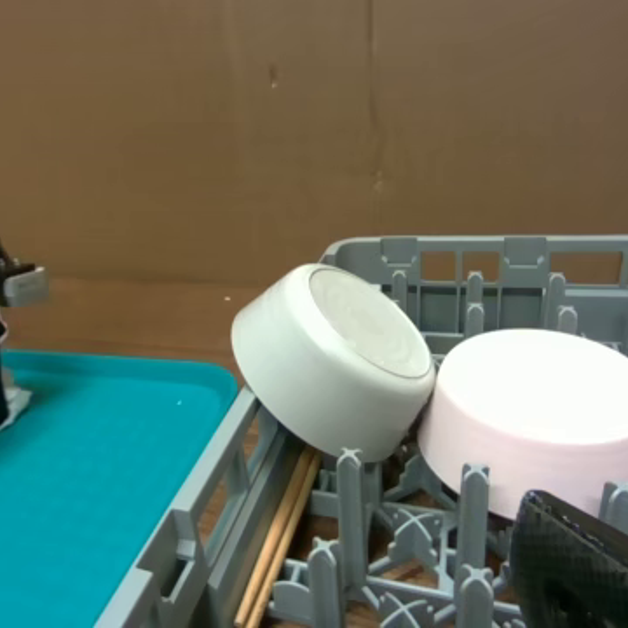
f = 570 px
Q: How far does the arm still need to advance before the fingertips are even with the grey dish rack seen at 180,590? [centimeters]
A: Approx. 7.5 cm
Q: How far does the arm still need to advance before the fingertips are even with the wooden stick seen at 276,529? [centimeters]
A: Approx. 14.6 cm
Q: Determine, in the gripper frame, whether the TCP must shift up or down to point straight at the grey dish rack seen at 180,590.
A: Down
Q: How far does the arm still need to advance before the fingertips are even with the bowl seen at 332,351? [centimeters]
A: Approx. 16.3 cm
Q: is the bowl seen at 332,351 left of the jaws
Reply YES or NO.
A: NO
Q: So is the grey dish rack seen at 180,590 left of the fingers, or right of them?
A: Left
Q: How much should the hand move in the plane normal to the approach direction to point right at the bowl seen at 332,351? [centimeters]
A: 4.3 cm to the right; 5.7 cm down
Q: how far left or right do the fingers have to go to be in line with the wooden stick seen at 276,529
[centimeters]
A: 1.8 cm to the right
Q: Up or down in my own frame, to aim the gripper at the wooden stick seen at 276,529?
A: Down
